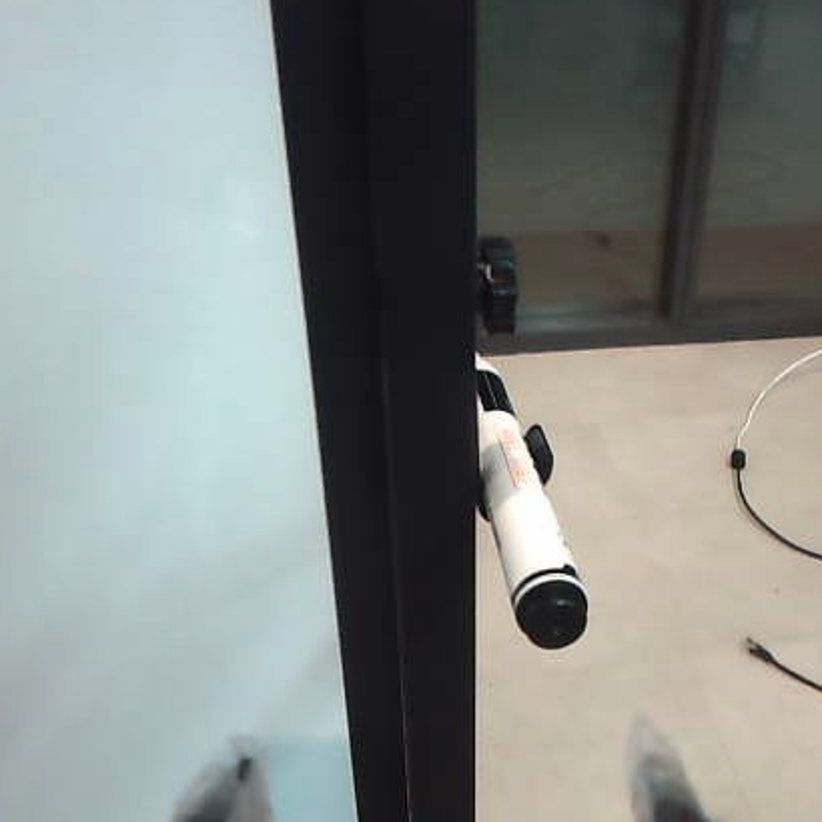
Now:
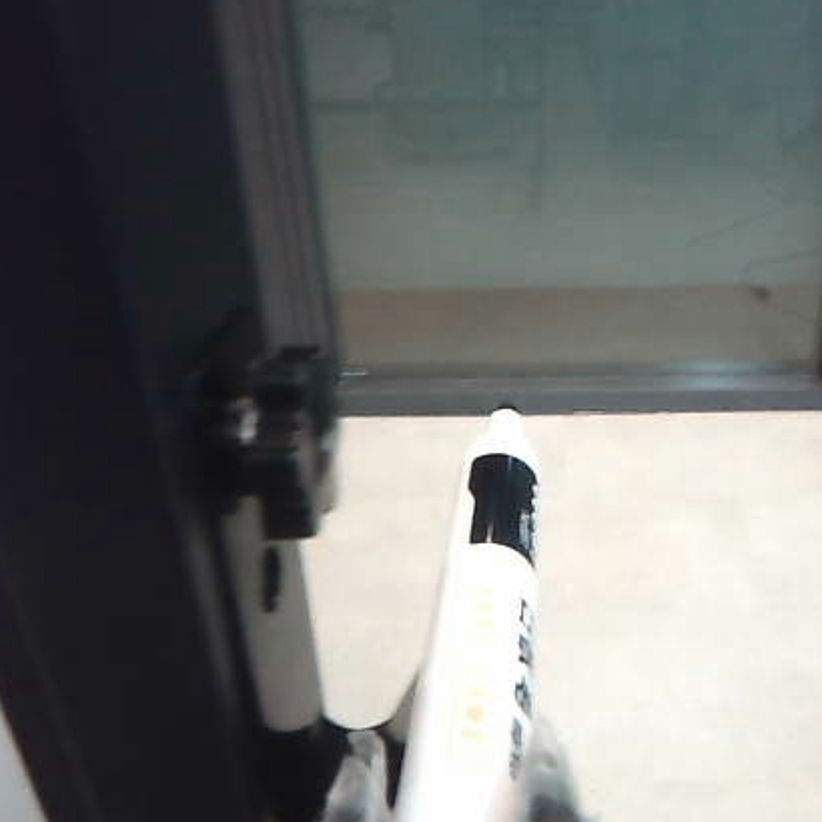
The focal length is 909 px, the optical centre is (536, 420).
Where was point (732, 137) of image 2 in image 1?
[573, 91]
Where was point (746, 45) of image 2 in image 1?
[581, 4]
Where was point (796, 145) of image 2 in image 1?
[631, 99]
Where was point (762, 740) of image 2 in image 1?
[634, 629]
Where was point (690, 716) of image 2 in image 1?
hidden
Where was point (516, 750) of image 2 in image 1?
moved
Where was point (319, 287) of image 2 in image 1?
hidden
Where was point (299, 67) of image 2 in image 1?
hidden
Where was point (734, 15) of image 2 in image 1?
out of view
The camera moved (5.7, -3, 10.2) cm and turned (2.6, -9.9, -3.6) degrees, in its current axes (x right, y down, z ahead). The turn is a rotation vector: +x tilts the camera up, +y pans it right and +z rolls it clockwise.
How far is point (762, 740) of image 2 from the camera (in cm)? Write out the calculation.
Match in image 1: (634, 629)
Lens distortion: small
Without the rotation = (634, 629) rotated by (-2.6, 9.9, 3.6) degrees = (784, 692)
Shift in y = 692 − 740 = -48 px
Pixels from centre = 692 − 420 = 272 px
Depth = (focal length × move down − pixels from centre × move ahead) / shift = (909 × (-3) − 272 × 10.2) / (-48) = (-2727 − 2774.4) / (-48) = -5501.4 / (-48) = 114.6 cm
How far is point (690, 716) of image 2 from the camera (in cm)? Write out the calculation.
Match in image 1: hidden, so can't triangulate
Depth by eye ≈ 118.7 cm
